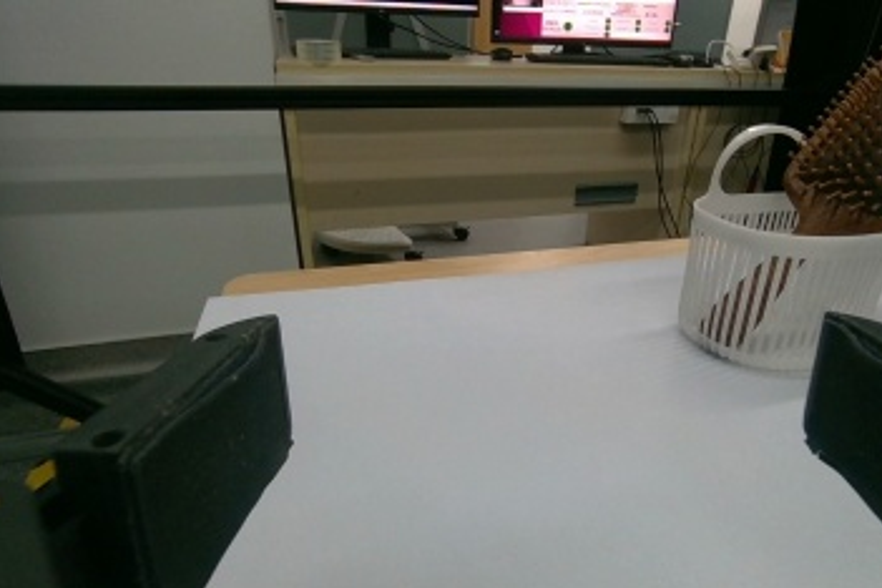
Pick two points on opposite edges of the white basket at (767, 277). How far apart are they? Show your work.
Actual size ≈ 12.6 cm
Edges: (694, 210), (874, 305)
Size in the image = √((874 − 694)² + (305 − 210)²) = 204 px
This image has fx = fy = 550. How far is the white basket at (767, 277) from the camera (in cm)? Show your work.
Depth = focal length × actual size ÷ size in the image = 550 × 12.6 ÷ 204 = 34.0 cm
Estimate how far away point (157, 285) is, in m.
1.333
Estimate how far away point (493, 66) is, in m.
1.396
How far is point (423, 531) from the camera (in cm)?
23.1
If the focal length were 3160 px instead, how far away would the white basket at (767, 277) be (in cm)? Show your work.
Depth = focal length × actual size ÷ size in the image = 3160 × 12.6 ÷ 204 = 195.2 cm
